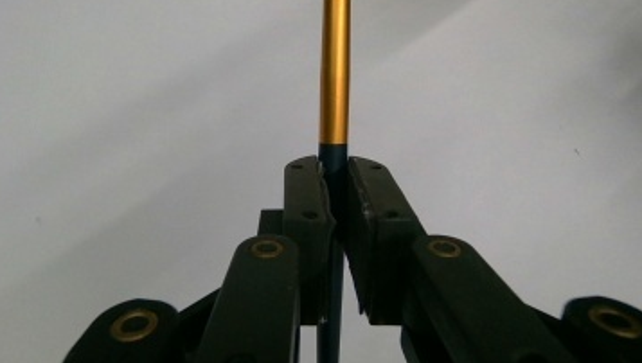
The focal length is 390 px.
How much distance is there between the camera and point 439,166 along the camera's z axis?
233 millimetres

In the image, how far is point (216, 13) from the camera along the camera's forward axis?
0.737 ft

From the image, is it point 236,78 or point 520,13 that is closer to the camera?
point 236,78

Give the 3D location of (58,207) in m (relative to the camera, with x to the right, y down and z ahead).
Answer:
(-0.127, 0.013, 0.183)

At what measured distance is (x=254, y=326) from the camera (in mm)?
55

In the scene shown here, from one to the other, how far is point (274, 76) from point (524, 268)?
0.183m

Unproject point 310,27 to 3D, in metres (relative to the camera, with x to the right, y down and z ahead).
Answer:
(-0.007, -0.092, 0.236)

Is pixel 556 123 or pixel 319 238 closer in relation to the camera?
pixel 319 238

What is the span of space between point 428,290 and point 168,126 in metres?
0.175

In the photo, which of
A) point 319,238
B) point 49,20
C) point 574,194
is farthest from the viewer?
point 574,194

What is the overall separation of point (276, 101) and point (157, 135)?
66 millimetres

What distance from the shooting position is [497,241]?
230 mm

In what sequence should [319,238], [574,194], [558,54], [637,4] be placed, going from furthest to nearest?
1. [637,4]
2. [558,54]
3. [574,194]
4. [319,238]

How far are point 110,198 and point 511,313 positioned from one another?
187 mm

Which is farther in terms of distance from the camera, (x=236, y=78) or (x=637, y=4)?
(x=637, y=4)

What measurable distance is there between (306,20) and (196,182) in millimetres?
117

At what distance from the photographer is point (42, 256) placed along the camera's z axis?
176 mm

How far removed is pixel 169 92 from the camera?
0.208 metres

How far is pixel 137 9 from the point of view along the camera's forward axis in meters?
0.215

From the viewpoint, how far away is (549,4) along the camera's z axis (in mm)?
281

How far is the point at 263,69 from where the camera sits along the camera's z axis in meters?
0.223

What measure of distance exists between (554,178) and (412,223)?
0.211 meters

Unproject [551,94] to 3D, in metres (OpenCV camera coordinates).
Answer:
(0.152, -0.058, 0.264)
